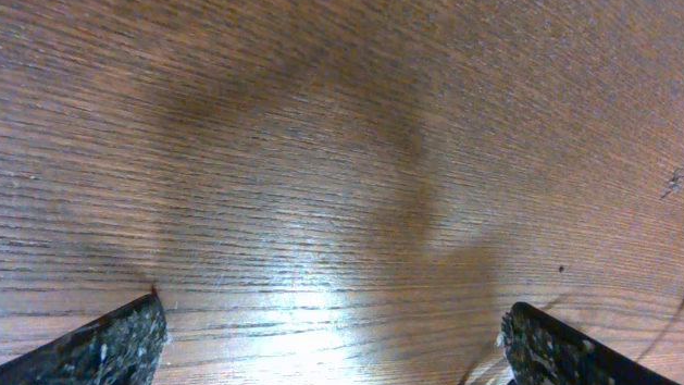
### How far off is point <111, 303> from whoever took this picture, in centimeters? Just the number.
9.3

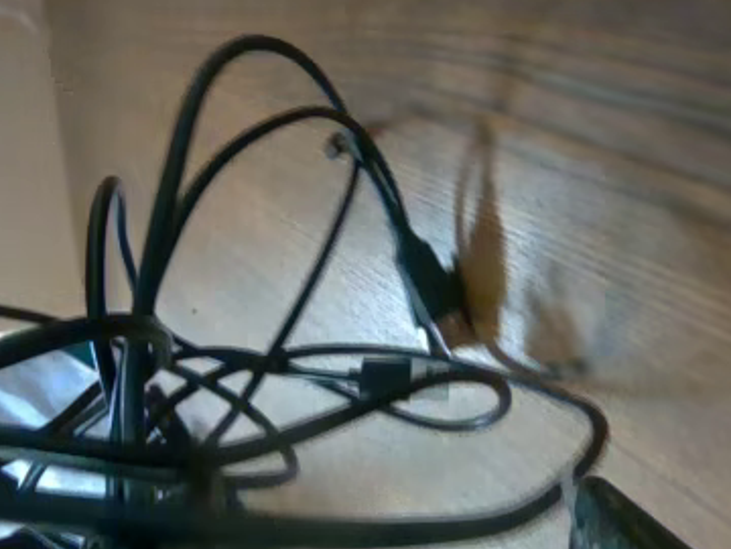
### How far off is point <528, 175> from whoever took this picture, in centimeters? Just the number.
19.2

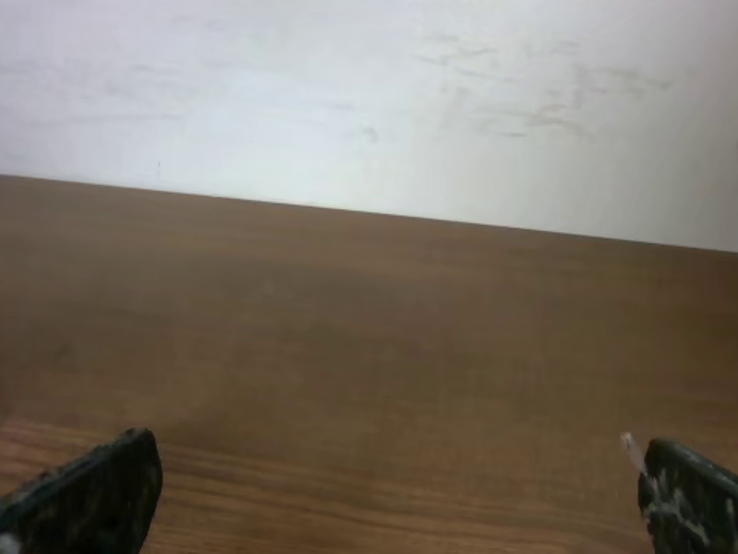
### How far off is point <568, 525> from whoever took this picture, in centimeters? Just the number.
26.7

